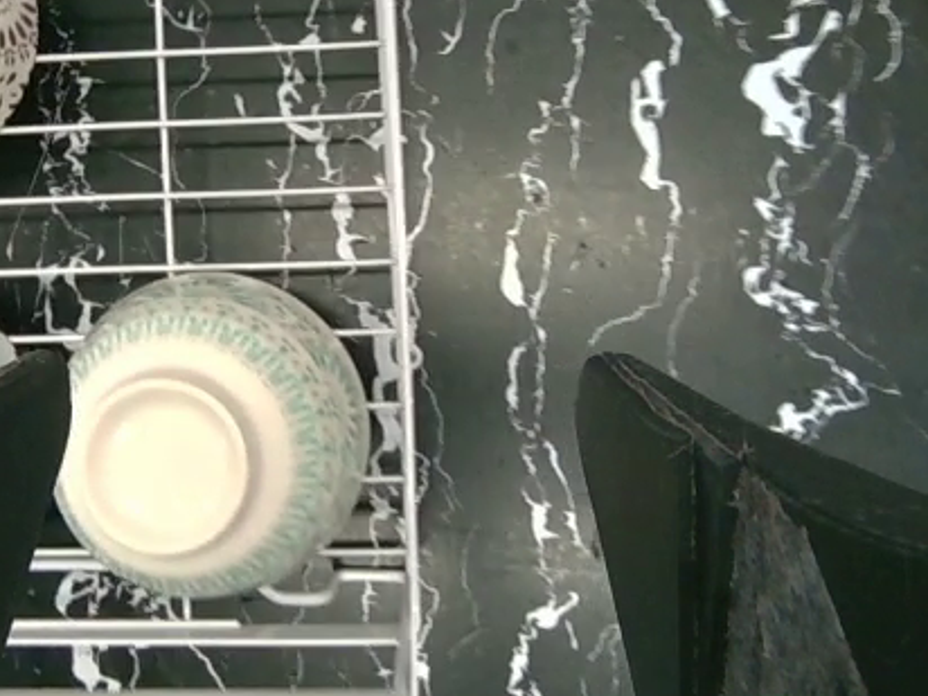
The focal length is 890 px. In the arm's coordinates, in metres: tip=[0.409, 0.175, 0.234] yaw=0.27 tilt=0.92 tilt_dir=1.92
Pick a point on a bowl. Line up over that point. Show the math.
Bowl: pixel (217, 453)
Spot straight below the gripper: (392, 332)
Offset right in the image ≈ -0.047 m
Offset up in the image ≈ -0.034 m
Image right, in the arm's axes = (cos(yaw), sin(yaw)) = (cos(0.27), sin(0.27)) = (0.964, 0.267)
Image up, in the arm's axes = (-sin(yaw), cos(yaw)) = (-0.267, 0.964)
Move = offset right · image right + offset up · image up = -0.047 · (0.964, 0.267) + (-0.034) · (-0.267, 0.964) = (-0.036, -0.045) m
Goal = tip + move = (0.409, 0.175) + (-0.036, -0.045) = (0.373, 0.130) m
Length of the move = √((-0.036)² + (-0.045)²) = 0.058 m
Lined up already (within 0.02 m)? 0.058 ≥ 0.02, so no
